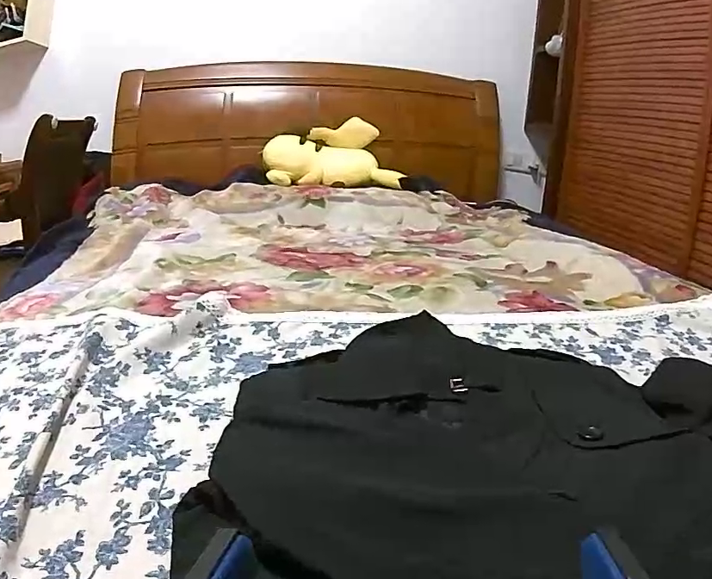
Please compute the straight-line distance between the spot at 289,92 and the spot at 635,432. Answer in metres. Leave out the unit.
1.669
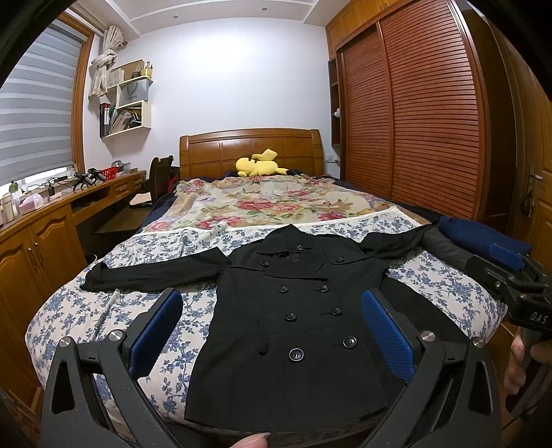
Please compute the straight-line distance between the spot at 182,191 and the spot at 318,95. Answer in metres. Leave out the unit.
1.619
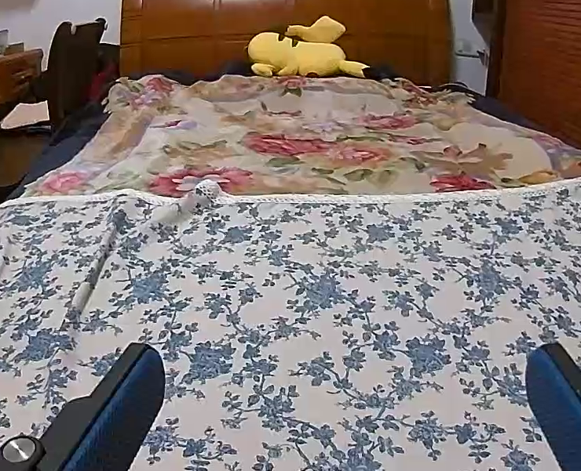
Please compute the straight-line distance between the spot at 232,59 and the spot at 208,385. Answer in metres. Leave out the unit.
1.586
